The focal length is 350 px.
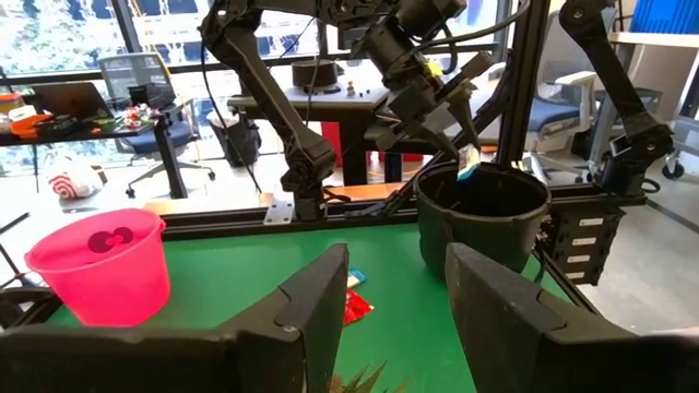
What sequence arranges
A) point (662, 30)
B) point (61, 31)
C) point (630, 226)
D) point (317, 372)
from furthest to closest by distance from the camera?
1. point (61, 31)
2. point (630, 226)
3. point (662, 30)
4. point (317, 372)

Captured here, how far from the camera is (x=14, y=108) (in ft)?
6.665

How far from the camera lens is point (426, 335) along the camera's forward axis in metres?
0.429

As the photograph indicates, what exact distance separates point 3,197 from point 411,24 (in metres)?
3.800

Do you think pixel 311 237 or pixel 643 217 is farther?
pixel 643 217

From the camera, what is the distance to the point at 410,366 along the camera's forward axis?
393mm

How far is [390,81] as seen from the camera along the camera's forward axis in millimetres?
451

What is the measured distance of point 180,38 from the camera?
296.7 cm

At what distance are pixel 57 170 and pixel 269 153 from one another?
1.669m

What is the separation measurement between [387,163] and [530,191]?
39.96 inches

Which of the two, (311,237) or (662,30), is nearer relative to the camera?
(311,237)

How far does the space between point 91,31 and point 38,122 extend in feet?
5.215

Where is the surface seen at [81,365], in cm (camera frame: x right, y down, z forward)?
(-2.9, 1.8, 3.7)

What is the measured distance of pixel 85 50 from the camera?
2.846 meters

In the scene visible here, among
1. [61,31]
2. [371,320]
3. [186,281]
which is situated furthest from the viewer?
[61,31]

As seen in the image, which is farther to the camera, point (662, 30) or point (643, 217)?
point (643, 217)

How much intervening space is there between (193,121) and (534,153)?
2880 mm

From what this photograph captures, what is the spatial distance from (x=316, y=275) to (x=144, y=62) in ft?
11.194

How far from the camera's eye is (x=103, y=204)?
2684 millimetres

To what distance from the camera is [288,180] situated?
0.631 metres

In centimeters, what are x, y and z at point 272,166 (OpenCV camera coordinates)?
(-70.6, -29.5, 310.8)

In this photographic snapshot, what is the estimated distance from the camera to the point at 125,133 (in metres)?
1.703

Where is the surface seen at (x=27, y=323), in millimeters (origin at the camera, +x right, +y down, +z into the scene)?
(-432, 165, 466)
